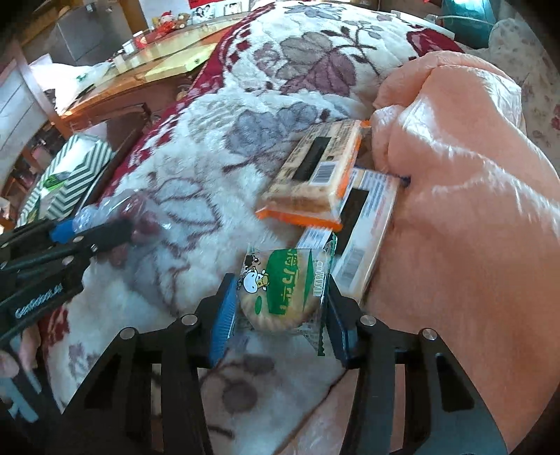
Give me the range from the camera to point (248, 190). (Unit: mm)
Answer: 182 mm
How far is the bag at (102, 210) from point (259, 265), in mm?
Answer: 131 mm
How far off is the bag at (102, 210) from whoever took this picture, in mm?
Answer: 126 mm
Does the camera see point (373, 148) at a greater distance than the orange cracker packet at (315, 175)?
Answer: Yep
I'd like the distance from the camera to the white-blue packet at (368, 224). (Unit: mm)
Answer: 135 mm
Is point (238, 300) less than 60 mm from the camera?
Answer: Nope
